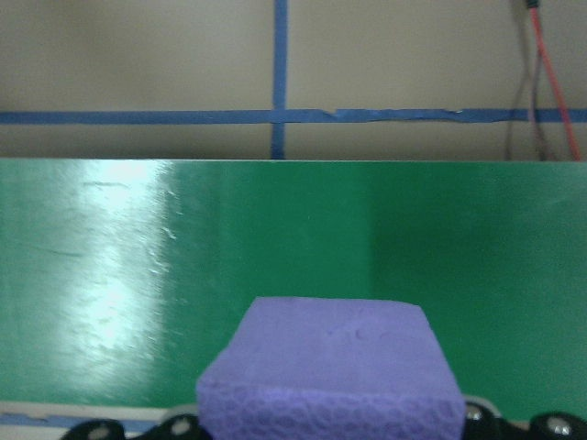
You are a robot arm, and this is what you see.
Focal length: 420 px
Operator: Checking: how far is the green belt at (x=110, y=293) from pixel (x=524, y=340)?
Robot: approx. 246 mm
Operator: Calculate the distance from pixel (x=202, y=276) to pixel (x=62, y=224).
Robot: approx. 88 mm
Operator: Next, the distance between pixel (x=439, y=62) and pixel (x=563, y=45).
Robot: approx. 89 mm
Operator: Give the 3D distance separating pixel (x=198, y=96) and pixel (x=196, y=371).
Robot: approx. 195 mm
